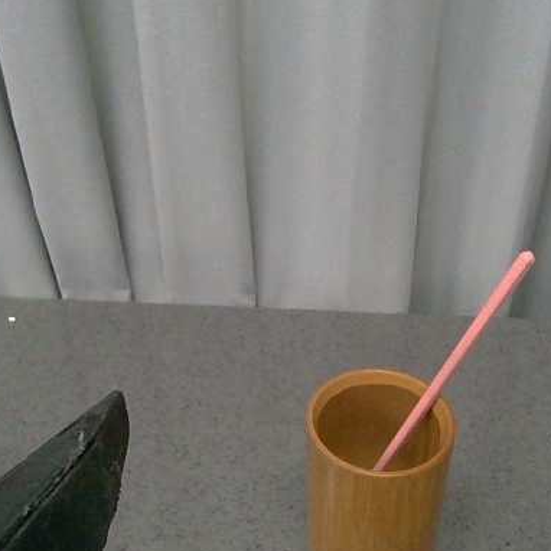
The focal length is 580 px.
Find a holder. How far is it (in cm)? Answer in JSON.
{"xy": [377, 507], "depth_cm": 29.4}
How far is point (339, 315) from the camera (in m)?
0.626
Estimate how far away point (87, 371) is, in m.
0.546
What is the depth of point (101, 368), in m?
0.550
